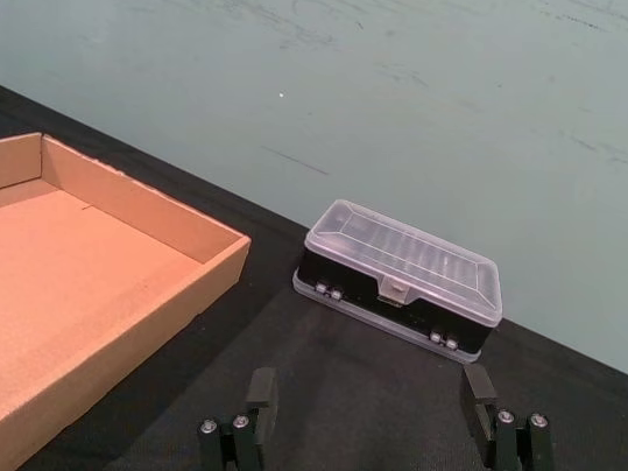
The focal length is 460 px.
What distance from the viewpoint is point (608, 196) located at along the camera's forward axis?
56.2cm

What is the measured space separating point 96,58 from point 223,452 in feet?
2.71

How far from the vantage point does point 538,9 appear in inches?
20.40

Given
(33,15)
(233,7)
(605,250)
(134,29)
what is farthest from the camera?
(33,15)

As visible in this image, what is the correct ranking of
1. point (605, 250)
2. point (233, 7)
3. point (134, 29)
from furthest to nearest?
point (134, 29)
point (233, 7)
point (605, 250)

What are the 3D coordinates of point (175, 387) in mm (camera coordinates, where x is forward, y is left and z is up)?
(257, 76, -83)

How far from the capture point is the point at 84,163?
36.4 centimetres

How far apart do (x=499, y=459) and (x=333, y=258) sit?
222 mm

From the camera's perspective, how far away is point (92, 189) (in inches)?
14.57

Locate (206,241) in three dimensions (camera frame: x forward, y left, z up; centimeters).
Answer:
(34.7, 8.0, -0.5)

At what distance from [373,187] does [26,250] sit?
47.2cm

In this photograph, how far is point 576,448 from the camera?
0.31 metres

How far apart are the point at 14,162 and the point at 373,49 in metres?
0.44

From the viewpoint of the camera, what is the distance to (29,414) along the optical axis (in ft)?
0.62

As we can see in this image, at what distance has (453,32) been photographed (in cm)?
56.2

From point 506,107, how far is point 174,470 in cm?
54.4

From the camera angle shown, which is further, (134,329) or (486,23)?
(486,23)

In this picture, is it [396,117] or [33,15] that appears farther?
[33,15]

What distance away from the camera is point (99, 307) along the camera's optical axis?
0.29 meters

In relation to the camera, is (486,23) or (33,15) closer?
(486,23)

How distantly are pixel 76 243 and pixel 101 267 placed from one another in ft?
0.11

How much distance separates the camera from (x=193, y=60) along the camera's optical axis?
2.348 ft

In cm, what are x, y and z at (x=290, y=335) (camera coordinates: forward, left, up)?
(31.7, 1.6, -6.8)
